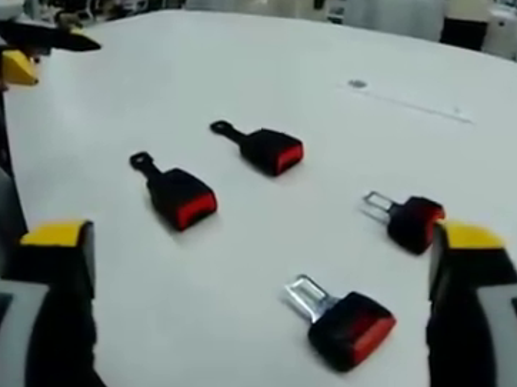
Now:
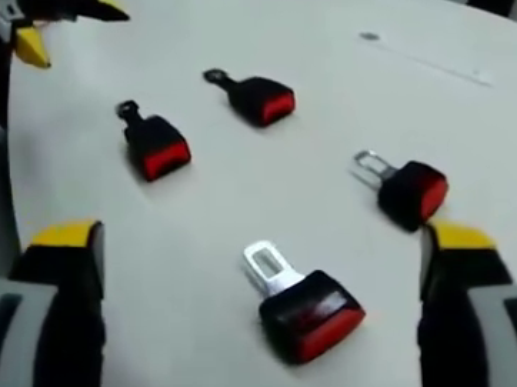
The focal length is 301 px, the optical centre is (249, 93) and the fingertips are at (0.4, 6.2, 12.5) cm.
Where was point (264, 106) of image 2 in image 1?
[278, 157]
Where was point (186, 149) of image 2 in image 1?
[213, 199]
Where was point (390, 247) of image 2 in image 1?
[402, 269]
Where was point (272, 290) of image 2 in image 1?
[315, 315]
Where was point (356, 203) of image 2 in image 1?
[368, 236]
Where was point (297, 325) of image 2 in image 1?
[345, 336]
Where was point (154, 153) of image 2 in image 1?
[184, 204]
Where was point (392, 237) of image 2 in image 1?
[403, 261]
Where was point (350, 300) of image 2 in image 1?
[384, 311]
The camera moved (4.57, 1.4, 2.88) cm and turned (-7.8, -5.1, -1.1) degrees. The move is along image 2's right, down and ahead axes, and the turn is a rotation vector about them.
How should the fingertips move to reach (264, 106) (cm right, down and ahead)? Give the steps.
In image 1: (278, 157)
Lens distortion: small
Corrected for the turn = (278, 157) rotated by (7.8, 5.1, 1.1) degrees = (304, 116)
Parallax in x = 304 - 264 = 40 px
Pixels from centre = 304 - 249 = 55 px
Depth = (focal length × move right - pixels from centre × move ahead) / parallax = (301 × 4.57 - 55 × 2.88) / 40 = (1375.57 - 158.4) / 40 = 1217.17 / 40 = 30.4 cm
Right of the camera = (x - centre x) × depth / focal length = (264 - 249) × 30.4 / 301 = 1.5 cm
Down from the camera = (y - centre y) × depth / focal length = (106 - 93) × 30.4 / 301 = 1.3 cm
Offset = (right, down, depth) - fingertips = (1.5, 1.3, 30.4) - (0.4, 6.2, 12.5) = (1.1, -4.9, 17.9) cm
If I closed now, would that point be between the fingertips? no
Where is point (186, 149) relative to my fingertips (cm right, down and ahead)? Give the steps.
In image 1: (213, 199)
Lens distortion: small
Corrected for the turn = (213, 199) rotated by (7.8, 5.1, 1.1) degrees = (239, 154)
Parallax in x = 239 - 186 = 53 px
Pixels from centre = 239 - 249 = -10 px
Depth = (focal length × move right - pixels from centre × move ahead) / parallax = (301 × 4.57 - (-10) × 2.88) / 53 = (1375.57 - (-28.8)) / 53 = 1404.37 / 53 = 26.5 cm
Right of the camera ≈ -5.7 cm
Down from the camera ≈ 5.1 cm
Offset = (right, down, depth) - fingertips = (-5.7, 5.1, 26.5) - (0.4, 6.2, 12.5) = (-6.1, -1.1, 14.0) cm
If I closed now, would that point be between the fingertips? no
